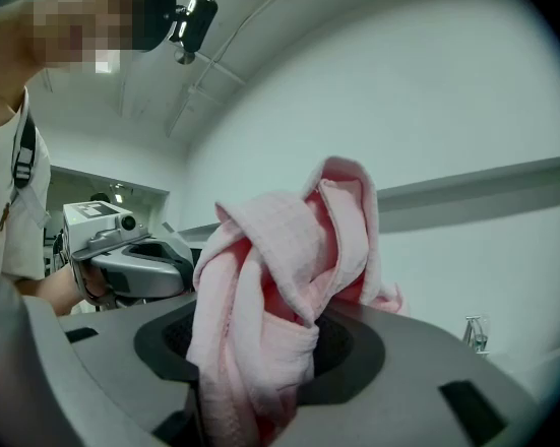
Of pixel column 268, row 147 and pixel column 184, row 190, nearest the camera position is pixel column 268, row 147.
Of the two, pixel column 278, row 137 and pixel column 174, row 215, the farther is pixel column 174, row 215.
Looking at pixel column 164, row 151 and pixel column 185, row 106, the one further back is pixel column 164, row 151.
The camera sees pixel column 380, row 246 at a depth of 0.65m.
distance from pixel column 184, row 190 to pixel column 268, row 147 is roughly 1.77m
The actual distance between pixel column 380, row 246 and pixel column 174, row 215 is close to 2.60m.
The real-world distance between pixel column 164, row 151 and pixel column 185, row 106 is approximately 0.92m.
